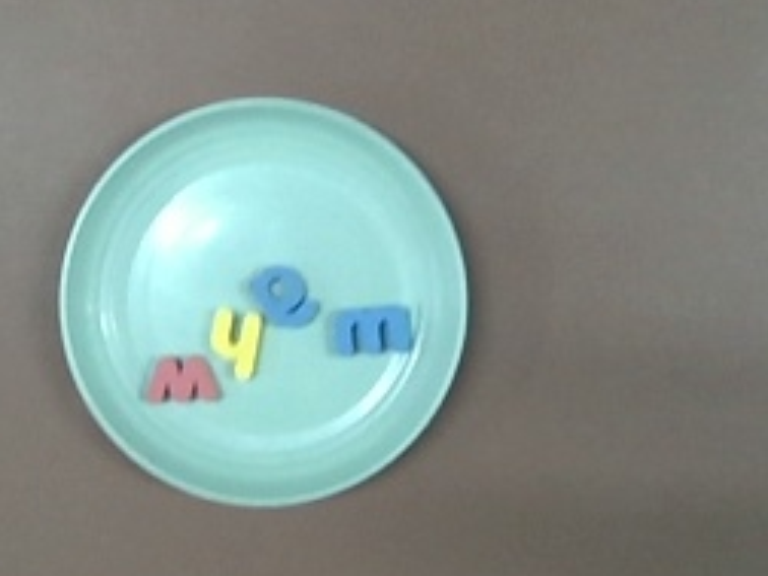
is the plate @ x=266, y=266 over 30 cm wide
No
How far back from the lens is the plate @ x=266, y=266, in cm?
59.9 cm
